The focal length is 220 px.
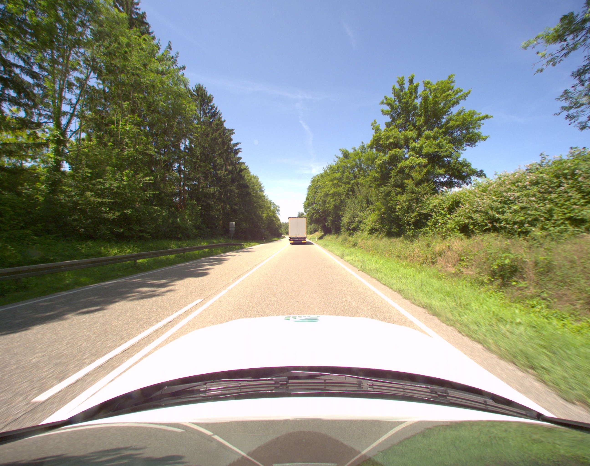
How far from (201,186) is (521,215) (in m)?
38.5

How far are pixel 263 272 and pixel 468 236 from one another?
9.15m

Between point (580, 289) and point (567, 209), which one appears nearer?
point (580, 289)

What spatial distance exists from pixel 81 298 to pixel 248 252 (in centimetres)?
1444

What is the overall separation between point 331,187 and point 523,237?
34.0 metres

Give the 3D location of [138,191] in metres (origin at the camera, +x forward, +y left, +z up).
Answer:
(14.29, 10.36, 2.56)

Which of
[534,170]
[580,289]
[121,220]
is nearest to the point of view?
[580,289]

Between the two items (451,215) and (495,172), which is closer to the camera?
(495,172)

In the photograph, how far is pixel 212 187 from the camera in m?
37.4

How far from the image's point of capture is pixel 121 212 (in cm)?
1321

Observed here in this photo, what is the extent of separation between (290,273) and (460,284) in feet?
18.7

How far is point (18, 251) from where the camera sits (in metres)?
8.35

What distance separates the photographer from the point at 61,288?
6.55 metres

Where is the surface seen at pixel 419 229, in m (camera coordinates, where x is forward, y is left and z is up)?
(14.57, -7.93, 0.14)

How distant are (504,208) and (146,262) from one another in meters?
15.2

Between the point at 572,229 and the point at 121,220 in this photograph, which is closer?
the point at 572,229

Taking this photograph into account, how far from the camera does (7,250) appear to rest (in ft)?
27.1

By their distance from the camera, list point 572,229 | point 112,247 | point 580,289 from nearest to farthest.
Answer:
point 580,289, point 572,229, point 112,247

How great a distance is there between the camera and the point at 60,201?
11459 mm

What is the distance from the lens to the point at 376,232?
2146cm

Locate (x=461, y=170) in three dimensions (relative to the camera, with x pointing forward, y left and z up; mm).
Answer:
(14413, -10587, 3943)

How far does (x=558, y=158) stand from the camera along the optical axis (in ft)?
22.8

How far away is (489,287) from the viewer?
6.44m
